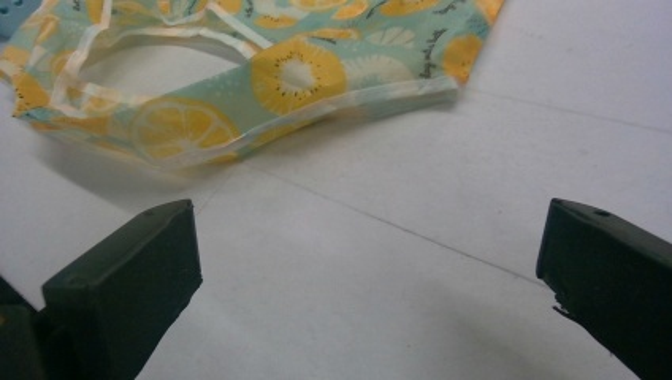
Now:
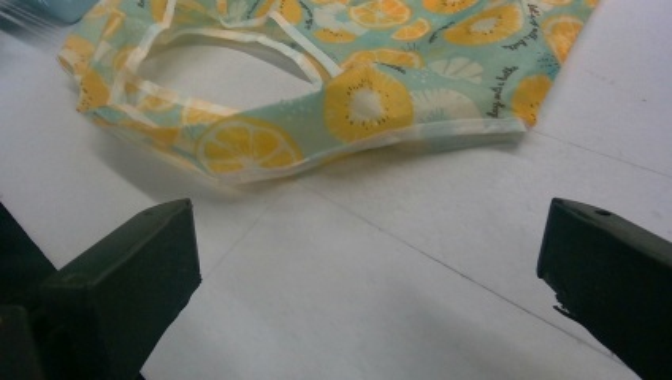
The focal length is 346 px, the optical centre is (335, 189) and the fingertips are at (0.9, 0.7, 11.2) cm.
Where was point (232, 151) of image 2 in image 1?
[166, 134]
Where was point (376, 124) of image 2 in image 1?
[309, 93]
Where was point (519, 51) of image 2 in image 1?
[448, 14]
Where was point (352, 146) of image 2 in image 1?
[288, 117]
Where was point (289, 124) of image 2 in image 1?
[219, 100]
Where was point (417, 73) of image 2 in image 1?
[348, 43]
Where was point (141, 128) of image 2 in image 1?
[71, 121]
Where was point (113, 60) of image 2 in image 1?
[50, 65]
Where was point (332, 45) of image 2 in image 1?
[273, 30]
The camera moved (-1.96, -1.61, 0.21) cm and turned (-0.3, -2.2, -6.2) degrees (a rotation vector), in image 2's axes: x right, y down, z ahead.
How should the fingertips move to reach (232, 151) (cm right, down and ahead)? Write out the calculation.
Same point in image 1: (166, 134)
Lens distortion: small
Corrected for the turn = (166, 134) rotated by (0.3, 2.2, 6.2) degrees = (189, 116)
Disparity in x = 189 − 232 = -43 px
Pixels from centre = 189 − 335 = -146 px
Depth = (focal length × move right − pixels from centre × move ahead) / disparity = (346 × (-1.96) − (-146) × 0.21) / (-43) = (-678.16 − (-30.66)) / (-43) = -647.5 / (-43) = 15.1 cm
Right of the camera = (x − centre x) × depth / focal length = (232 − 335) × 15.1 / 346 = -4.5 cm
Down from the camera = (y − centre y) × depth / focal length = (151 − 189) × 15.1 / 346 = -1.7 cm
From the fingertips = (right, down, depth) − fingertips = (-4.5, -1.7, 15.1) − (0.9, 0.7, 11.2) = (-5.4, -2.4, 3.9) cm
Between the fingers? no
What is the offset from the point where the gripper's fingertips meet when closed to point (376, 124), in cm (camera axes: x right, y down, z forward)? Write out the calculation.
Same point in image 1: (309, 93)
Lens distortion: small
Corrected for the turn = (309, 93) rotated by (0.3, 2.2, 6.2) degrees = (333, 90)
Disparity in x = 333 − 376 = -43 px
Pixels from centre = 333 − 335 = -2 px
Depth = (focal length × move right − pixels from centre × move ahead) / disparity = (346 × (-1.96) − (-2) × 0.21) / (-43) = (-678.16 − (-0.42)) / (-43) = -677.74 / (-43) = 15.8 cm
Right of the camera = (x − centre x) × depth / focal length = (376 − 335) × 15.8 / 346 = 1.9 cm
Down from the camera = (y − centre y) × depth / focal length = (124 − 189) × 15.8 / 346 = -3.0 cm
From the fingertips = (right, down, depth) − fingertips = (1.9, -3.0, 15.8) − (0.9, 0.7, 11.2) = (1.0, -3.7, 4.6) cm
Between the fingers? no
